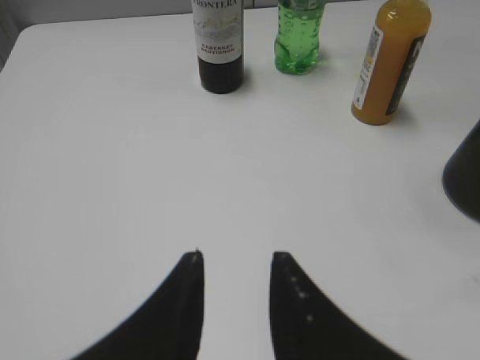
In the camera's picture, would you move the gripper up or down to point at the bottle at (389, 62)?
up
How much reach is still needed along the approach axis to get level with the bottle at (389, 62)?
about 0.338m
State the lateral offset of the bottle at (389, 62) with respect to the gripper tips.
right by 0.168m
